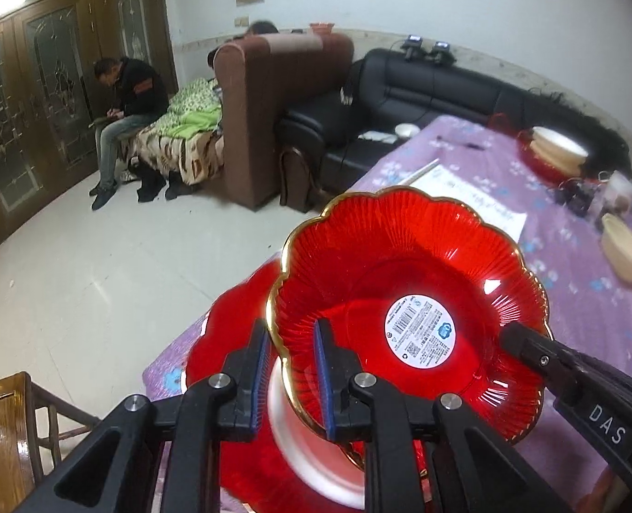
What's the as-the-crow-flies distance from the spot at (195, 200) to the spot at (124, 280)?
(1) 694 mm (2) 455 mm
(1)

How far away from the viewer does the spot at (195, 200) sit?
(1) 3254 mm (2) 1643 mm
(2)

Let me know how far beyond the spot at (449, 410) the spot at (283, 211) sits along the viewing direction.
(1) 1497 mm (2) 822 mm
(1)

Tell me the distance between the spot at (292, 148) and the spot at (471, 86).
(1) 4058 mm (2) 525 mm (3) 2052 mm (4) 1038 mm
(4)

